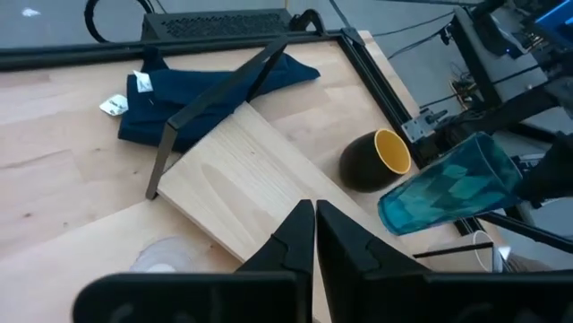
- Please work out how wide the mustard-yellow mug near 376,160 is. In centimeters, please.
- Best guess: 13.3 centimeters.
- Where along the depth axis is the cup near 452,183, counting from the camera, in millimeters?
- It's about 334 millimeters away.
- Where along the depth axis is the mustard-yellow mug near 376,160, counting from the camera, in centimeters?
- 47.9 centimeters.
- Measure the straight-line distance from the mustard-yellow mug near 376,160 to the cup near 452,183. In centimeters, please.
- It comes to 15.5 centimeters.
